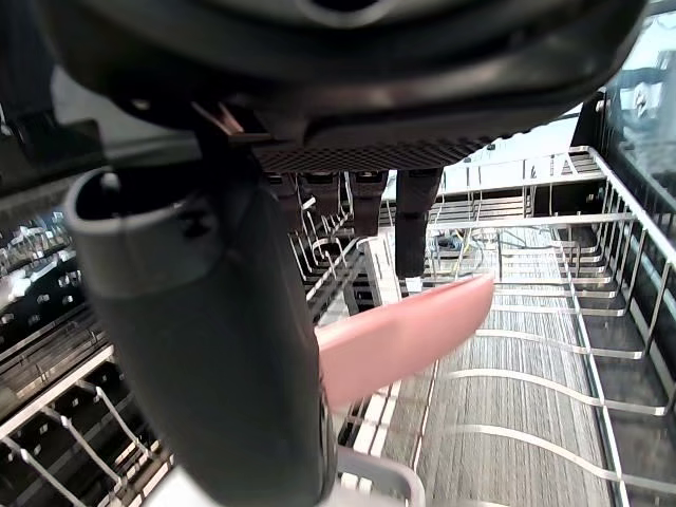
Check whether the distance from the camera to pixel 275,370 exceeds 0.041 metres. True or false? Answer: True.
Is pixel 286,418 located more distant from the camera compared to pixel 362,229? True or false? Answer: False.
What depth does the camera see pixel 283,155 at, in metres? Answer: 0.07
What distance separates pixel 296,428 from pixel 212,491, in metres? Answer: 0.02
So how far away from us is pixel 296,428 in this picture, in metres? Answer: 0.07
